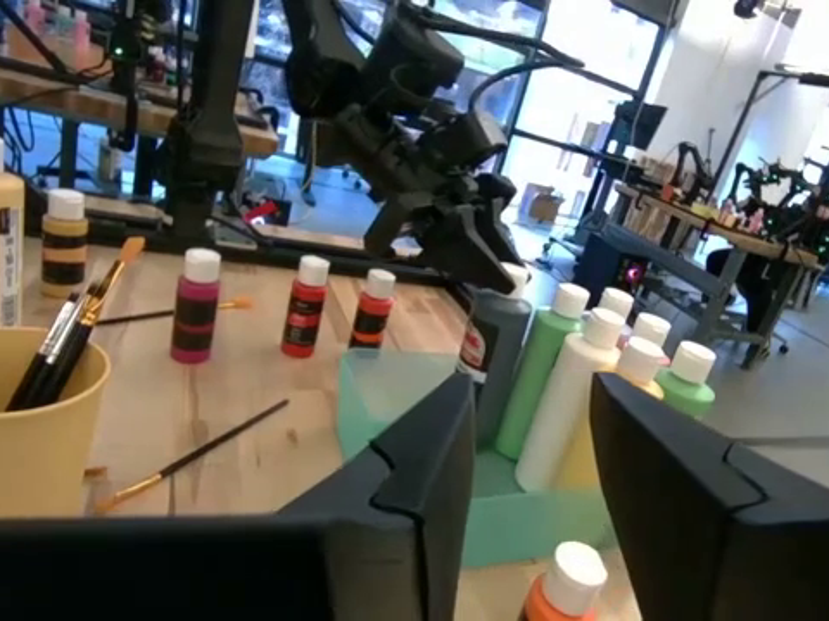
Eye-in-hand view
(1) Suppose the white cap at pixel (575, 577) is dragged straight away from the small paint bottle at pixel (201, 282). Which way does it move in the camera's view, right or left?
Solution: right
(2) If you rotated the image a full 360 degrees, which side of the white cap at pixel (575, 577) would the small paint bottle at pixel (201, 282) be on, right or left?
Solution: left
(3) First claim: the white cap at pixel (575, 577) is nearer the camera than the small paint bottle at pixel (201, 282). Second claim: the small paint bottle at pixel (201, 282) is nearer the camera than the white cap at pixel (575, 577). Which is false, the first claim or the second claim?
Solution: the second claim
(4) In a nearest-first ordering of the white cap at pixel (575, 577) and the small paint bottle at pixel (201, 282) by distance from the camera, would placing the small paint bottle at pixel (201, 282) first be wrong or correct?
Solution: wrong
